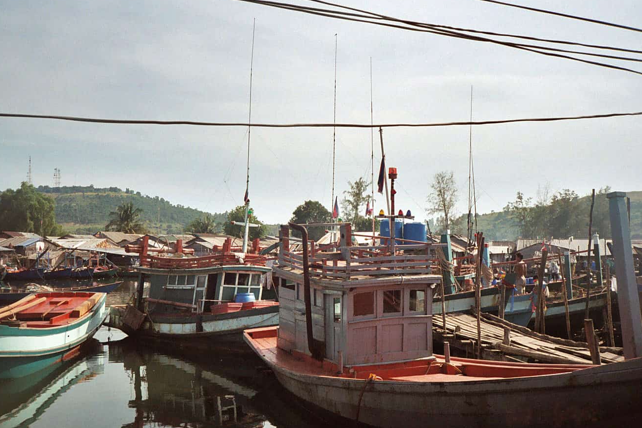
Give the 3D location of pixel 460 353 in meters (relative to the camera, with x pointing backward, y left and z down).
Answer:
(-15.89, -4.31, 4.31)

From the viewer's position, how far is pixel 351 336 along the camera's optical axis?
1161 cm

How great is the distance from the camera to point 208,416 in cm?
1338

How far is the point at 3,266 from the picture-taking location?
179ft

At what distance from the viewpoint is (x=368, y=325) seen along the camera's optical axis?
38.4 feet

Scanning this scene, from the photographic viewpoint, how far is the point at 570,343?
15360 mm

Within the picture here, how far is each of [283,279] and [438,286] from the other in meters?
9.27

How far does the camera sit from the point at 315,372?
1196cm

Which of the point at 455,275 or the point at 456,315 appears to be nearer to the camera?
the point at 456,315

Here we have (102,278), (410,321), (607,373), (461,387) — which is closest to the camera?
(607,373)

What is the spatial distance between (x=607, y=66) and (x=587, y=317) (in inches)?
255

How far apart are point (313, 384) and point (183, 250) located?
1472cm

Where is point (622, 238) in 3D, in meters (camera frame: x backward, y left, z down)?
(-8.37, -4.85, 0.40)

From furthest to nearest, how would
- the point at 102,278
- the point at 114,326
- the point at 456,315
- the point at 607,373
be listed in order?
the point at 102,278 > the point at 114,326 > the point at 456,315 > the point at 607,373

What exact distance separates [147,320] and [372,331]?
543 inches

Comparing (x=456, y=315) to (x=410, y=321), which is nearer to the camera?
(x=410, y=321)

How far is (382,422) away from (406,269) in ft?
11.4

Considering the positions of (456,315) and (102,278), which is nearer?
(456,315)

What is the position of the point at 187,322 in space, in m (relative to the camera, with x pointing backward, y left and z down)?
(-20.39, 5.43, 4.41)

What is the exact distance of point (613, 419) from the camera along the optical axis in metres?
7.74

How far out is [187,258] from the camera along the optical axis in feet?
71.4

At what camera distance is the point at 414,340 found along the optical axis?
12085 mm

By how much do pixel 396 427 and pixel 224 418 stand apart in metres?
5.32
